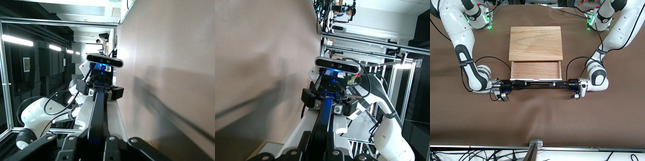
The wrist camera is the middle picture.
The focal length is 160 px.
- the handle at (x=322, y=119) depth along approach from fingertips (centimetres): 1.2
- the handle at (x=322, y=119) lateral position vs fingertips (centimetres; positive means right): 0.4
